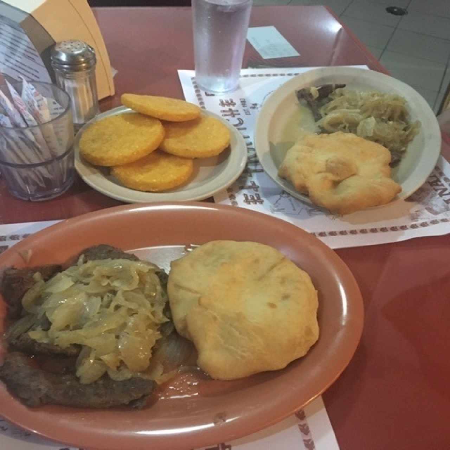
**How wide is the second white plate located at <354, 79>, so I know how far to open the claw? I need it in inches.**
9.1 in.

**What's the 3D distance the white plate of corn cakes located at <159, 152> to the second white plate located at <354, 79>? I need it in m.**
0.317 m.

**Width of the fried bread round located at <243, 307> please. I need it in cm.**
14.8 cm.

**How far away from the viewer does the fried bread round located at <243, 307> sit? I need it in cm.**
69.0 cm.

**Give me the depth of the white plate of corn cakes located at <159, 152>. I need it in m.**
0.877 m.

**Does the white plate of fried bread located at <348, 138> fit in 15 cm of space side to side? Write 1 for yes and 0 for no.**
0

